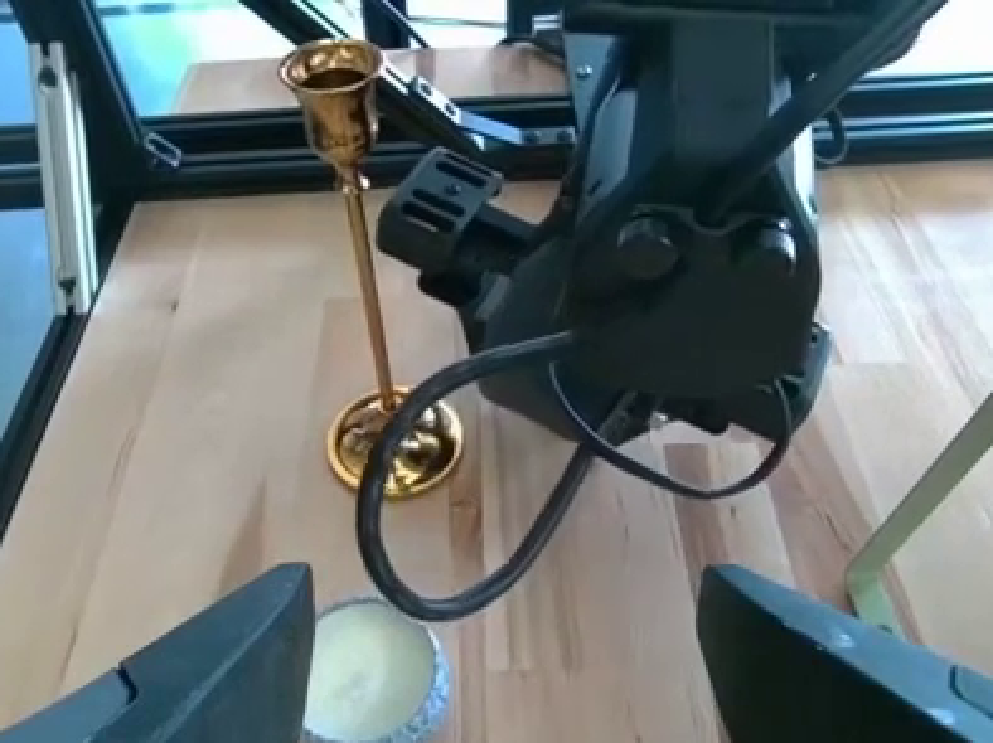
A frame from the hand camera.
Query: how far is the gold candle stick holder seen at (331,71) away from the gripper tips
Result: approximately 20.7cm
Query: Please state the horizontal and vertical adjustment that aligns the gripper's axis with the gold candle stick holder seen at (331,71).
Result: 4.7cm to the left and 7.9cm up
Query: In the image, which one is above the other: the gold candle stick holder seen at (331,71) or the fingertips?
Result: the gold candle stick holder seen at (331,71)
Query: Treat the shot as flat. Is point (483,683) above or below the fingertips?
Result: below
